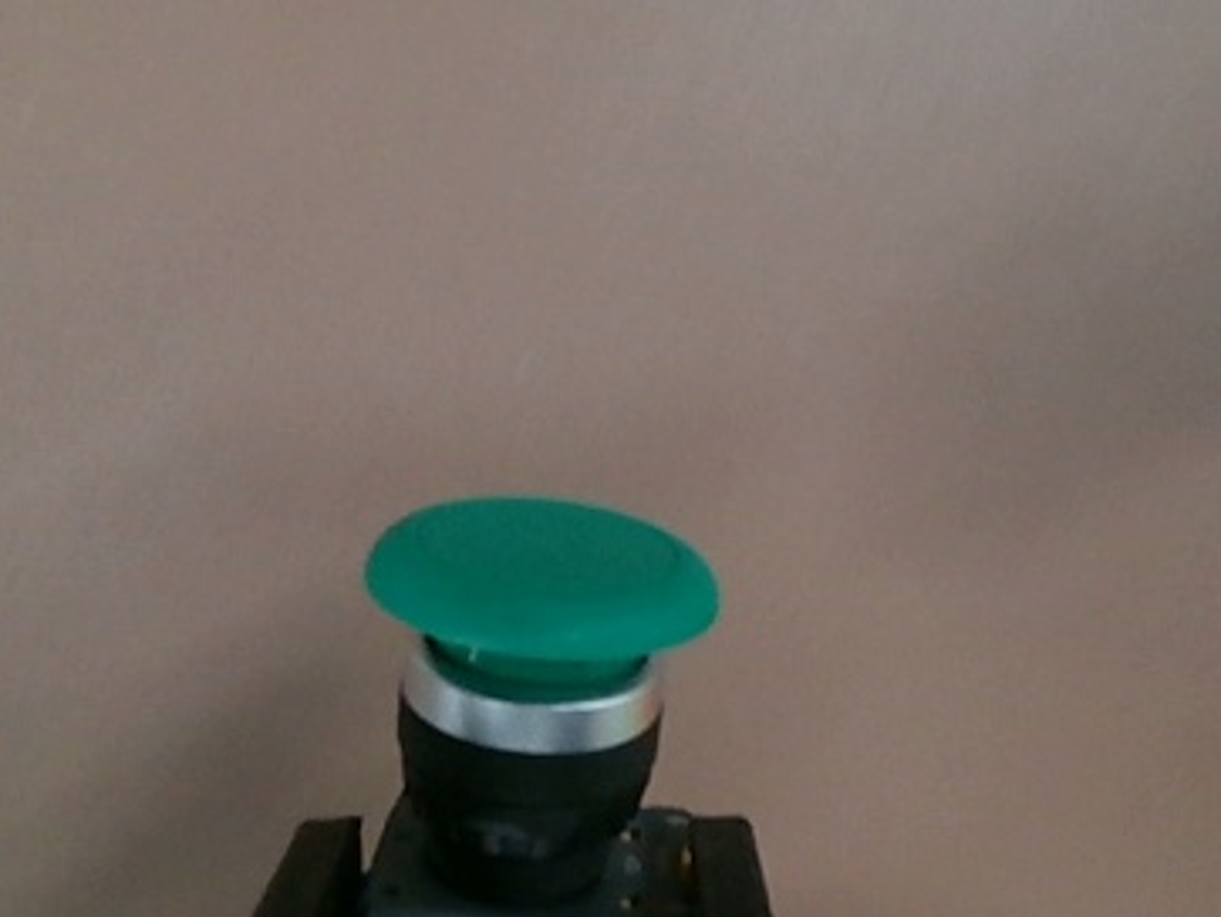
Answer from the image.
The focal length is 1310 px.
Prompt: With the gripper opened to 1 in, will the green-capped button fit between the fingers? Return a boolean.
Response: false

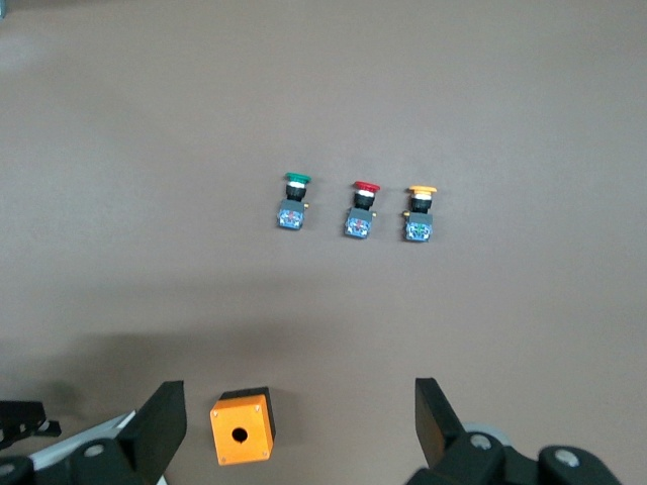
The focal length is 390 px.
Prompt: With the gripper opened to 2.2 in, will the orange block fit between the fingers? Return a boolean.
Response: false

